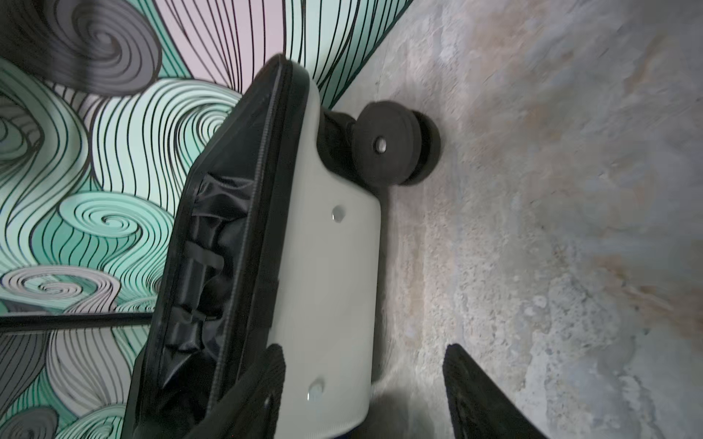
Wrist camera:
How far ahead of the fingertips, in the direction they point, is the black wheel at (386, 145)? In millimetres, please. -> 126 millimetres along the approach axis.
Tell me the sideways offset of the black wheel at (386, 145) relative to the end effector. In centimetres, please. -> Just about 2.1 centimetres to the right.
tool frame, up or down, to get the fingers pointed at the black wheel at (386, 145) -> Move the gripper up.
